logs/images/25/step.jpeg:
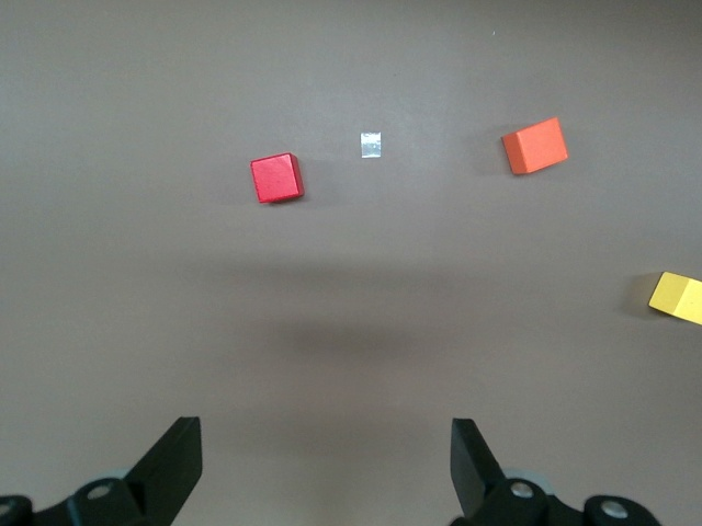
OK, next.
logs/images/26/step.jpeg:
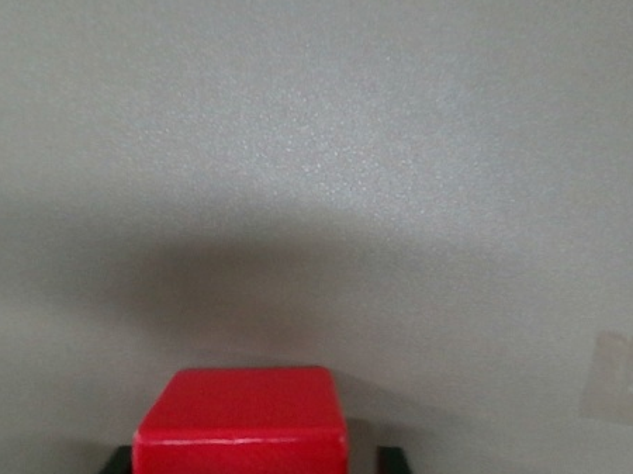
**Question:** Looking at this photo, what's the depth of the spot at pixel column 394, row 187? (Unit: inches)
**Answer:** 6.7 in.

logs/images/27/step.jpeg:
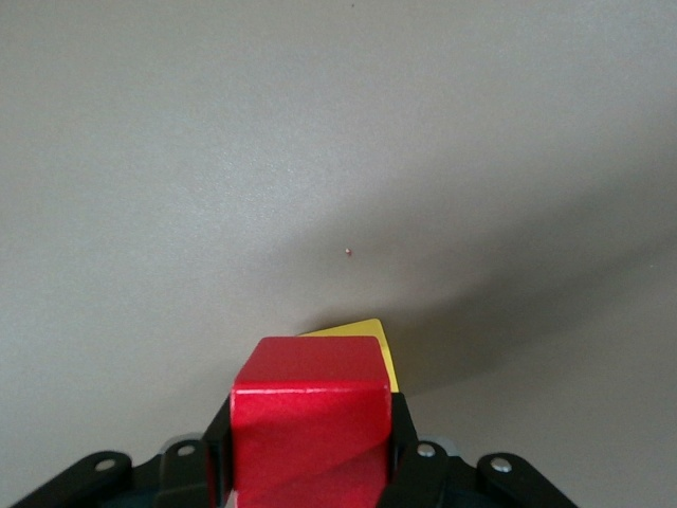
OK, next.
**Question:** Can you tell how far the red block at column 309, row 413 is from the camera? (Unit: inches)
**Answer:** 4.9 in.

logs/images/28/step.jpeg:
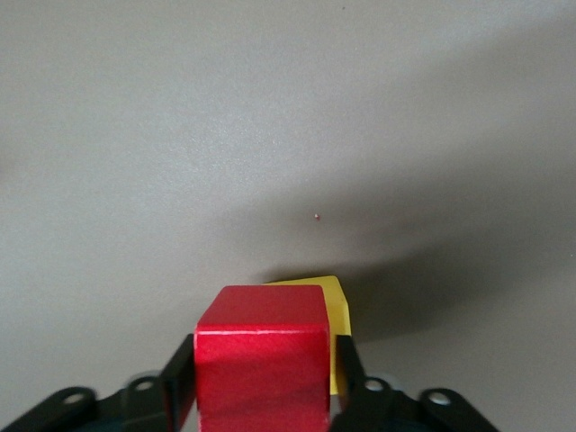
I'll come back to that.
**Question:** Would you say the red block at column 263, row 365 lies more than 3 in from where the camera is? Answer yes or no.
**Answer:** Yes.

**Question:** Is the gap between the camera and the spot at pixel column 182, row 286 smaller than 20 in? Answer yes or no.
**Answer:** Yes.

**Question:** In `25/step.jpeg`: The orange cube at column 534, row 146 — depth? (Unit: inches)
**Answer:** 18.9 in.

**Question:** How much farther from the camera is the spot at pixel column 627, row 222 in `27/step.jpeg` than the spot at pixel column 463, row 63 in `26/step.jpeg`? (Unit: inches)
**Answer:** 1.7 in.

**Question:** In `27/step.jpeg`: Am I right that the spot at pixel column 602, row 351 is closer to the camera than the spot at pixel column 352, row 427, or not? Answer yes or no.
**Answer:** No.

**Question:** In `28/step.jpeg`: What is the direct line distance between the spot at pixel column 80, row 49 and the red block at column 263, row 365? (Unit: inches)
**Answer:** 8.1 in.

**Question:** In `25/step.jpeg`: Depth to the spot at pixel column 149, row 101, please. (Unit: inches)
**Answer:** 20.3 in.

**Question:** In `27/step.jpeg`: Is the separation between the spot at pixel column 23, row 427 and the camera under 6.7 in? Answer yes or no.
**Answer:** No.

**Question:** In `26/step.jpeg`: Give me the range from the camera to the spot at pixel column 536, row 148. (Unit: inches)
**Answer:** 6.7 in.

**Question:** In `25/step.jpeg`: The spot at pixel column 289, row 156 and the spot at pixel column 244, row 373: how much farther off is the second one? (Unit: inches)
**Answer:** 4.1 in.

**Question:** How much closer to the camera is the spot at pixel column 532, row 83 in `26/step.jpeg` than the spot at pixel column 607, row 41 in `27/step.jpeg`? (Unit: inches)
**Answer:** 1.2 in.

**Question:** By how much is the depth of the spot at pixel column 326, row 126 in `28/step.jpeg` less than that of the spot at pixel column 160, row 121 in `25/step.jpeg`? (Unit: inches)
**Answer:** 12.3 in.

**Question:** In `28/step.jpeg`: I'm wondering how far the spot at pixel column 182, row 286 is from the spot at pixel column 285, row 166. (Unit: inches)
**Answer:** 3.9 in.

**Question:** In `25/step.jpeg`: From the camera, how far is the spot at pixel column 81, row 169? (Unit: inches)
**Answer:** 20.9 in.

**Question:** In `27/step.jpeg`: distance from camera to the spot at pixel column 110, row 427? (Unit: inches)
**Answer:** 9.0 in.

